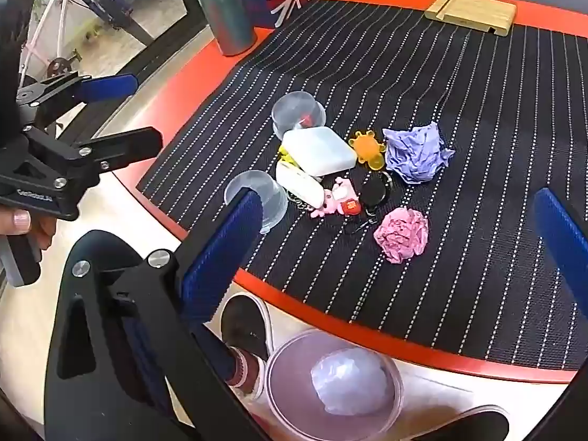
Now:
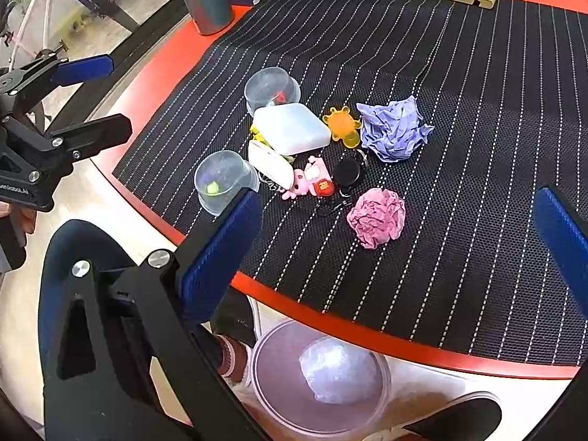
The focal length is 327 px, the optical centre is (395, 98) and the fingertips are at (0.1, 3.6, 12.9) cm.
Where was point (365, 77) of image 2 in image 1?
[388, 102]
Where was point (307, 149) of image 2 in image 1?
[334, 171]
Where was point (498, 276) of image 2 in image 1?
[513, 288]
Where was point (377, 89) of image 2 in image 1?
[400, 115]
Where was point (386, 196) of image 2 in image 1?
[411, 215]
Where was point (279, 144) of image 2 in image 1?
[308, 165]
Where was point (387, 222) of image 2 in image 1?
[412, 239]
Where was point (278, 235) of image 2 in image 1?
[307, 251]
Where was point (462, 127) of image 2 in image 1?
[480, 151]
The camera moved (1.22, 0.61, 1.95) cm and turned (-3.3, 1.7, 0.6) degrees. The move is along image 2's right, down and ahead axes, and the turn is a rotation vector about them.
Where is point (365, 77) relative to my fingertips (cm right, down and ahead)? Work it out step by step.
Match in image 1: (388, 102)
Lens distortion: small
With the camera's turn undone = (388, 102) rotated by (3.3, -1.7, -0.6) degrees = (378, 83)
Parallax in x = 378 - 365 = 13 px
Pixels from centre = 378 - 395 = -17 px
Depth = (focal length × move right - pixels from centre × move ahead) / parallax = (327 × 1.22 - (-17) × 1.95) / 13 = (398.94 - (-33.15)) / 13 = 432.09 / 13 = 33.2 cm
Right of the camera = (x - centre x) × depth / focal length = (365 - 395) × 33.2 / 327 = -3.0 cm
Down from the camera = (y - centre y) × depth / focal length = (77 - 98) × 33.2 / 327 = -2.1 cm
From the fingertips = (right, down, depth) - fingertips = (-3.0, -2.1, 33.2) - (0.1, 3.6, 12.9) = (-3.1, -5.7, 20.3) cm
Between the fingers? no
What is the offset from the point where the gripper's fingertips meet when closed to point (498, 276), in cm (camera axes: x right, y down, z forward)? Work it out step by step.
Match in image 1: (513, 288)
Lens distortion: too large to triangulate
Estimated depth ≈ 19.7 cm
Right of the camera ≈ 7.3 cm
Down from the camera ≈ 12.5 cm
From the fingertips = (right, down, depth) - fingertips = (7.3, 12.5, 19.7) - (0.1, 3.6, 12.9) = (7.2, 8.9, 6.8) cm
Between the fingers? no
